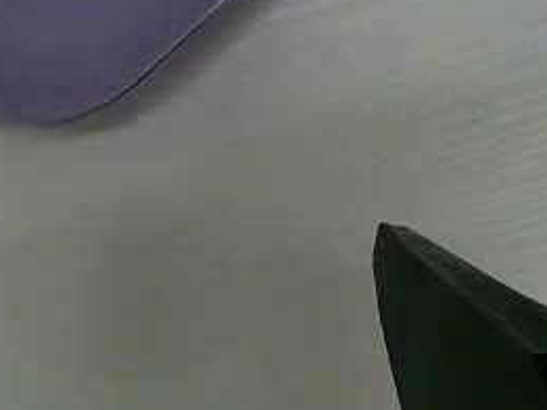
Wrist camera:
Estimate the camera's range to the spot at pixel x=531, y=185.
233 mm
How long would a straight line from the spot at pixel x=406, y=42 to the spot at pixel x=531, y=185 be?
51 mm
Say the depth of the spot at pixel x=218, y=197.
242 mm
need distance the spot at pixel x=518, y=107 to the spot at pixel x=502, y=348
145 mm
